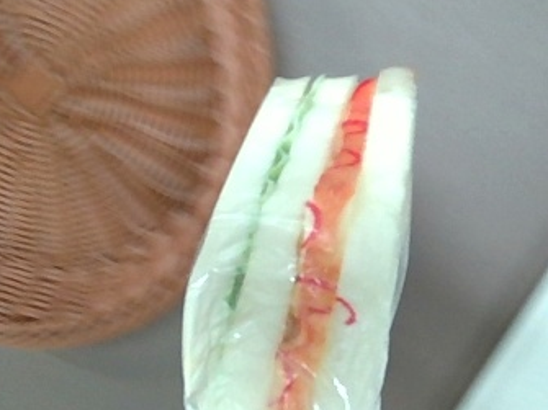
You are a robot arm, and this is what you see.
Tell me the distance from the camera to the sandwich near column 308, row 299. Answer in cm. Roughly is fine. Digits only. 14
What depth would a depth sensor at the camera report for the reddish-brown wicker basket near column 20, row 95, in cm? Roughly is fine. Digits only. 40
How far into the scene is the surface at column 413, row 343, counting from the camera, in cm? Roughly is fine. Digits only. 39
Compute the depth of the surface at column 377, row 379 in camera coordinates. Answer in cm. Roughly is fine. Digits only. 14
